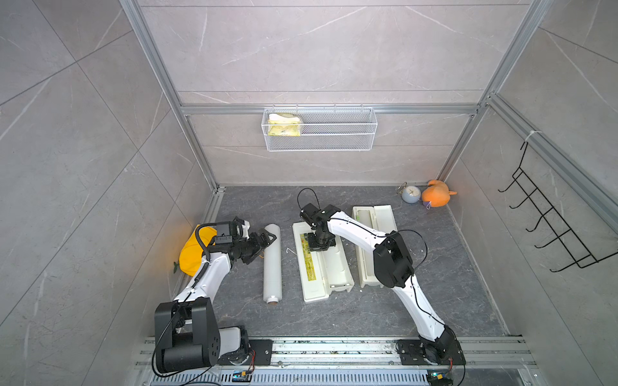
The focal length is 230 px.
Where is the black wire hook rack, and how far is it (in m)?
(583, 258), 0.588 m
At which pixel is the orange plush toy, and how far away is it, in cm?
(437, 192), 109.3 cm
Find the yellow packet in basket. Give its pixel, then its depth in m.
(279, 124), 0.885 m
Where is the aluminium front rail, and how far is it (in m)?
(289, 353), 0.763 m
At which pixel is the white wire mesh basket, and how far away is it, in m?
(297, 129), 0.884 m
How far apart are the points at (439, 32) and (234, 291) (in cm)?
113.3
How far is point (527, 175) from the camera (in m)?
0.76
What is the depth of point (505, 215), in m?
0.85
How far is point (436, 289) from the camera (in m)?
0.89
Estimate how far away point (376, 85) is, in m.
0.88
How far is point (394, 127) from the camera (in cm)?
101.7
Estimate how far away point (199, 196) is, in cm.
115.8
